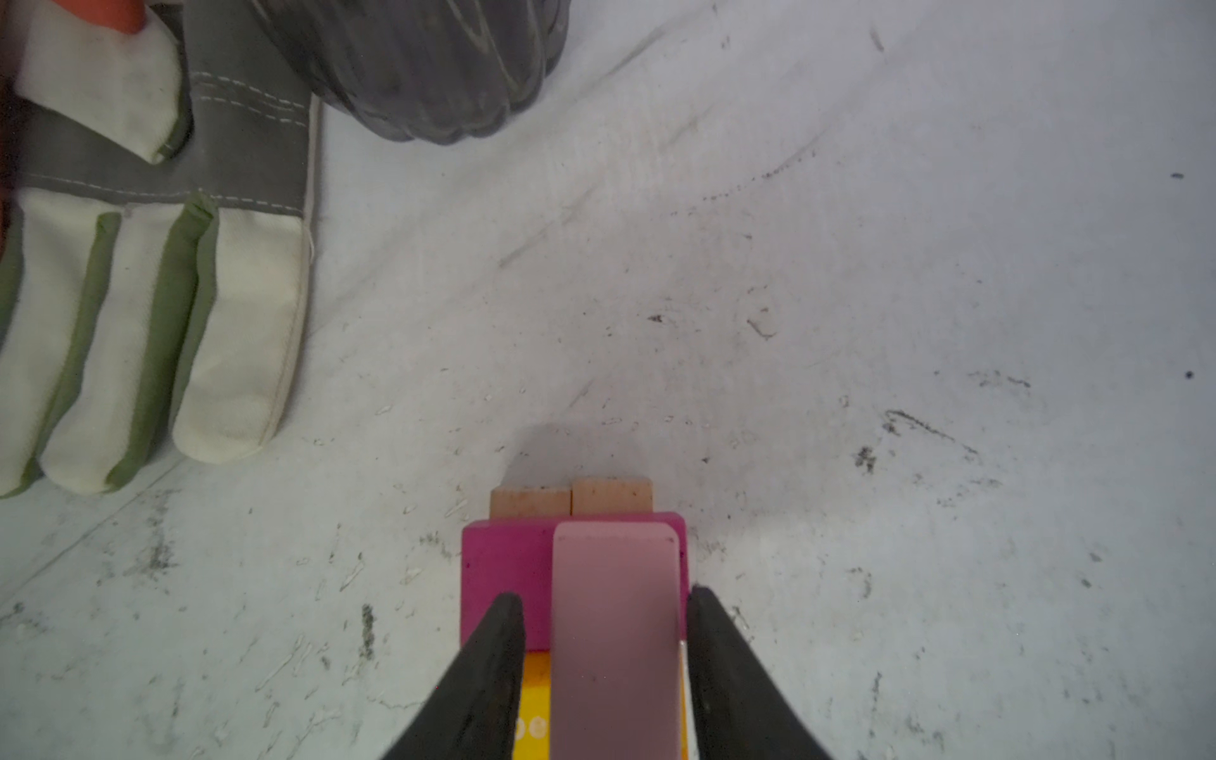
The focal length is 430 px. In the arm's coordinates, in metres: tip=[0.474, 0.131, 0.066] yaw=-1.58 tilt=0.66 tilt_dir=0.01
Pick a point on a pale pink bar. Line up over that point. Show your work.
Pale pink bar: at (614, 708)
Spot straight below the gripper: (598, 560)
Error right in the image ≈ 0.004 m
Error up in the image ≈ -0.020 m
Image right, in the arm's axes = (cos(yaw), sin(yaw)) = (cos(-1.58), sin(-1.58)) = (-0.009, -1.000)
Image up, in the arm's axes = (-sin(yaw), cos(yaw)) = (1.000, -0.009)
Move = error right × image right + error up × image up = 0.004 × (-0.009, -1.000) + (-0.020) × (1.000, -0.009) = (-0.020, -0.004) m
Target = tip + move = (0.474, 0.131) + (-0.020, -0.004) = (0.454, 0.127) m
Distance to move = √((-0.020)² + (-0.004)²) = 0.02040 m
Already lined up (within 0.02 m)? 0.02040 ≥ 0.02, so no
